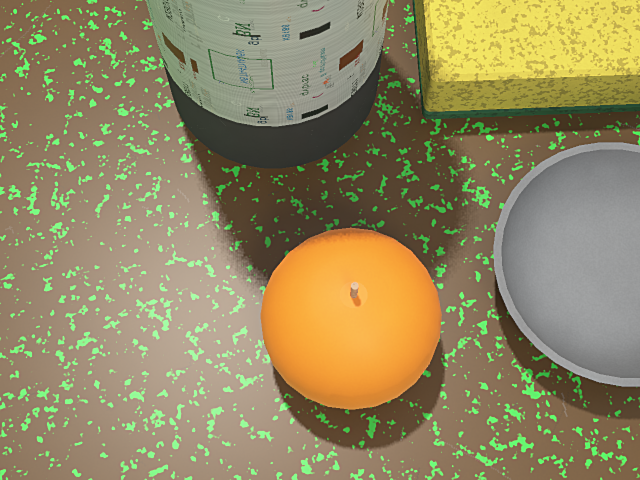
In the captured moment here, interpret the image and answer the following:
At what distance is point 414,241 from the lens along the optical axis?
0.422 meters

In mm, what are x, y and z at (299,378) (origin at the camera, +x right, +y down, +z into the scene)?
(-7, 47, 362)

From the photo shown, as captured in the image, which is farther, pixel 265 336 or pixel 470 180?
pixel 470 180

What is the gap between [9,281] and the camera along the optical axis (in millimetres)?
416

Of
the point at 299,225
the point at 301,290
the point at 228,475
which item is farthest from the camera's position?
the point at 299,225

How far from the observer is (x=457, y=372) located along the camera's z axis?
40.5 cm

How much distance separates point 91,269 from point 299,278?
101 mm

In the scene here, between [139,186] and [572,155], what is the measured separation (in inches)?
6.78

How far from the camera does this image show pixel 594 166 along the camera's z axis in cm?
41.5

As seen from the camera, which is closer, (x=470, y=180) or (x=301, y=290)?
(x=301, y=290)

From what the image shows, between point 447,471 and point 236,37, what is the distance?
0.177m

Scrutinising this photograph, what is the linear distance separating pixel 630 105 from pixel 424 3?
9.6cm

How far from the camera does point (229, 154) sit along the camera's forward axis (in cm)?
42.8

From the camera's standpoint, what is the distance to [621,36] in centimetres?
41.2

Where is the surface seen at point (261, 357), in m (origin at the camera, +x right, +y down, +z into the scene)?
(-0.022, 0.045, 0.406)

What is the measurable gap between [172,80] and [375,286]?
0.119m

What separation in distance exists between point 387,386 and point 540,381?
2.96 inches

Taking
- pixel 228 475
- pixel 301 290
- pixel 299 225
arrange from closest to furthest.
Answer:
pixel 301 290, pixel 228 475, pixel 299 225

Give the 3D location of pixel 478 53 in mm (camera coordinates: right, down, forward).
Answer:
(61, -72, 410)

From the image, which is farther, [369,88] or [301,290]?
[369,88]

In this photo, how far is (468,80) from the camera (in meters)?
0.408

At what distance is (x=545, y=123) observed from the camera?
0.440m

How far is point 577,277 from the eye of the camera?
0.413 meters
